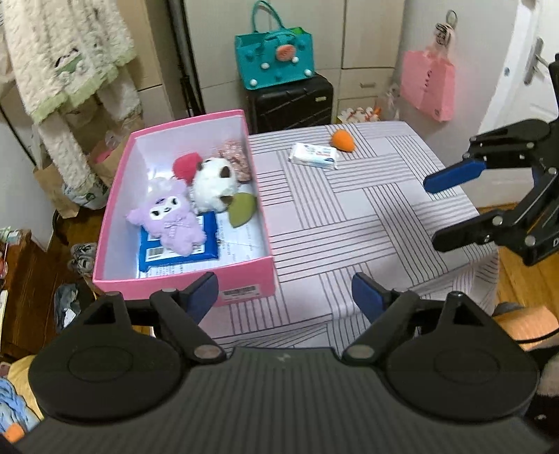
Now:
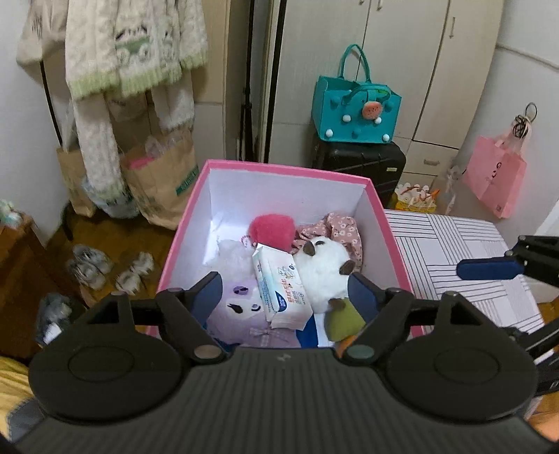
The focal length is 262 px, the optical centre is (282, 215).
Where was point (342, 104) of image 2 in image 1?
[257, 55]
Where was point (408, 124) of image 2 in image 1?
[332, 55]
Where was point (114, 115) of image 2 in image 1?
[73, 124]
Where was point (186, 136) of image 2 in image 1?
[137, 121]
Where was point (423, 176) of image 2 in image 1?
[363, 99]
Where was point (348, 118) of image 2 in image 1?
[266, 65]
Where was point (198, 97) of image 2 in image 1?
[139, 85]
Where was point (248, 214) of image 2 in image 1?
[170, 160]
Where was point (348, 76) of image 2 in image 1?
[262, 29]
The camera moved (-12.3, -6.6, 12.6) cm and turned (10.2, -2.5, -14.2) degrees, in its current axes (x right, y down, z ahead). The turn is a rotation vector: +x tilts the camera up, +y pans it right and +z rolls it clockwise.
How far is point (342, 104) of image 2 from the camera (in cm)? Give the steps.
Same point in image 1: (257, 55)
Lens distortion: too large to triangulate
Depth by eye ~ 79.2 cm
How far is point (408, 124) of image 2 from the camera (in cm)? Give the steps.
Same point in image 1: (332, 55)
Lens distortion: too large to triangulate
Depth by eye ~ 104.2 cm
